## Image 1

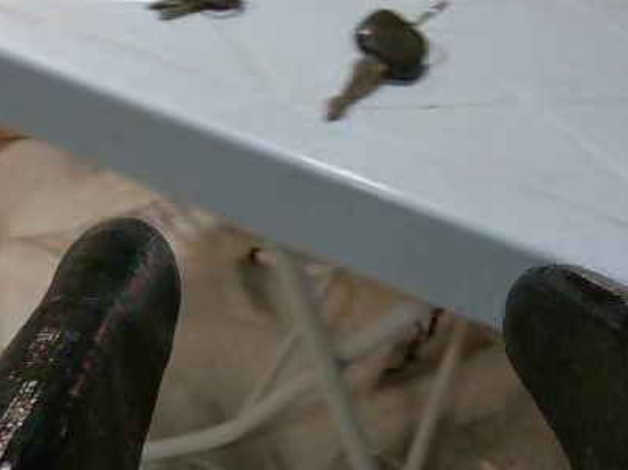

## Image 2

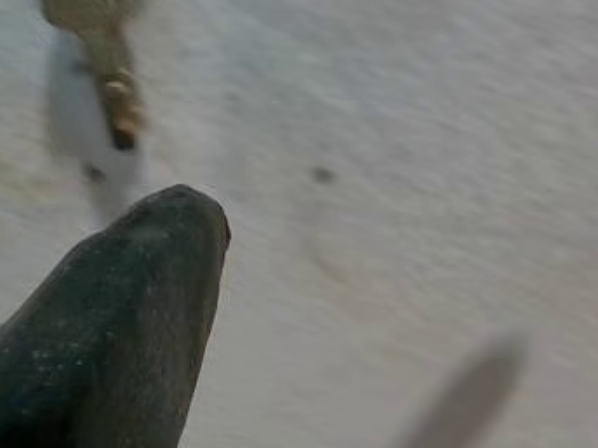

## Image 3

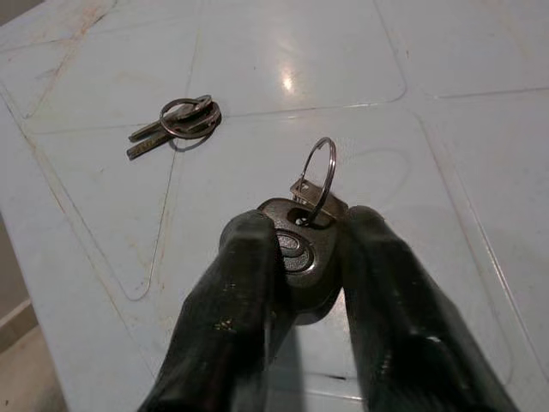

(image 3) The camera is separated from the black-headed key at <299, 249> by 11 cm.
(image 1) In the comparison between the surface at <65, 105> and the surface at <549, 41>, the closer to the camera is the surface at <65, 105>.
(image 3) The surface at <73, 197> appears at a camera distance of 17 cm.
